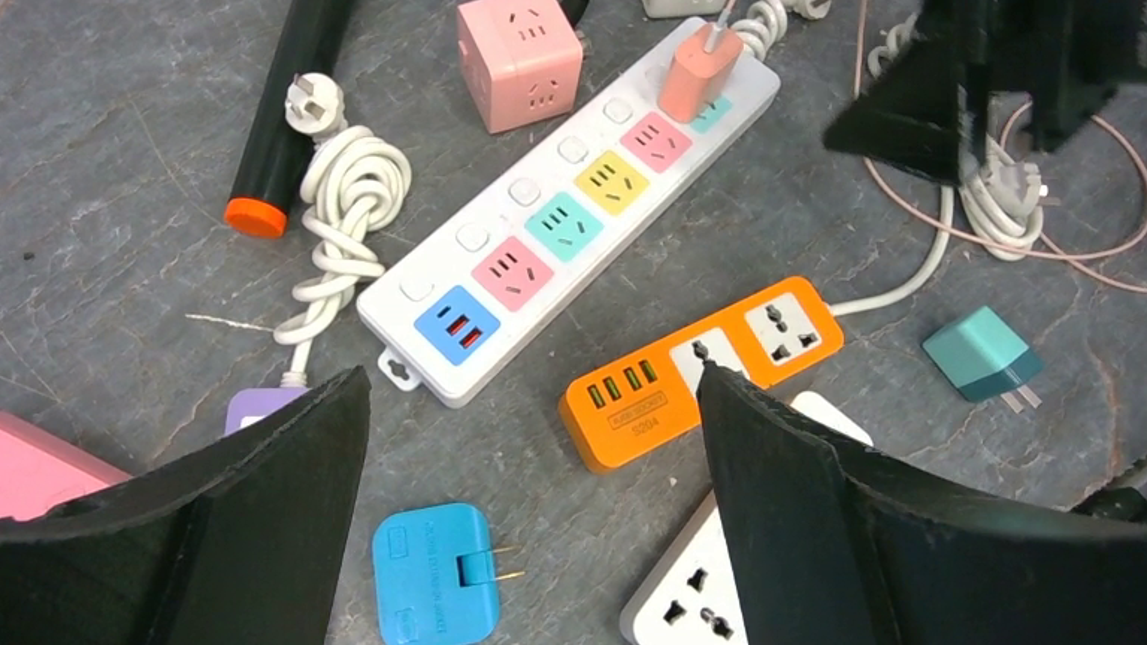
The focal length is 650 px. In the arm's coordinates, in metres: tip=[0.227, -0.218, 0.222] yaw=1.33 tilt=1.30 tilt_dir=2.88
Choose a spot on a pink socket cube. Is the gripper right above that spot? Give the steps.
Pink socket cube: pixel (518, 44)
Where the gripper would land: (510, 500)
Gap right in the picture ~ -0.001 m
Gap up in the picture ~ 0.248 m
Picture right, in the arm's axes = (cos(yaw), sin(yaw)) = (cos(1.33), sin(1.33)) = (0.238, 0.971)
Picture up, in the arm's axes = (-sin(yaw), cos(yaw)) = (-0.971, 0.238)
Move = gap right * picture right + gap up * picture up = -0.001 * (0.238, 0.971) + 0.248 * (-0.971, 0.238) = (-0.241, 0.058) m
New position = tip + move = (0.227, -0.218) + (-0.241, 0.058) = (-0.014, -0.160) m
Length of the move = sqrt((-0.241)**2 + 0.058**2) = 0.248 m
Lined up (within 0.02 m)? 0.248 >= 0.02, so no
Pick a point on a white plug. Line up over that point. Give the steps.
White plug: pixel (312, 100)
Where the gripper would land: (510, 500)
Gap right in the picture ~ -0.116 m
Gap up in the picture ~ 0.208 m
Picture right, in the arm's axes = (cos(yaw), sin(yaw)) = (cos(1.33), sin(1.33)) = (0.238, 0.971)
Picture up, in the arm's axes = (-sin(yaw), cos(yaw)) = (-0.971, 0.238)
Move = gap right * picture right + gap up * picture up = -0.116 * (0.238, 0.971) + 0.208 * (-0.971, 0.238) = (-0.230, -0.063) m
New position = tip + move = (0.227, -0.218) + (-0.230, -0.063) = (-0.003, -0.281) m
Length of the move = sqrt((-0.230)**2 + (-0.063)**2) = 0.238 m
Lined up already (within 0.02 m)? 0.238 >= 0.02, so no
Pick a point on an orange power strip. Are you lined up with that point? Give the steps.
Orange power strip: pixel (629, 405)
Where the gripper would land: (510, 500)
Gap right in the picture ~ 0.059 m
Gap up in the picture ~ 0.043 m
Picture right, in the arm's axes = (cos(yaw), sin(yaw)) = (cos(1.33), sin(1.33)) = (0.238, 0.971)
Picture up, in the arm's axes = (-sin(yaw), cos(yaw)) = (-0.971, 0.238)
Move = gap right * picture right + gap up * picture up = 0.059 * (0.238, 0.971) + 0.043 * (-0.971, 0.238) = (-0.028, 0.068) m
New position = tip + move = (0.227, -0.218) + (-0.028, 0.068) = (0.199, -0.150) m
Length of the move = sqrt((-0.028)**2 + 0.068**2) = 0.074 m
Lined up (within 0.02 m)? 0.074 >= 0.02, so no
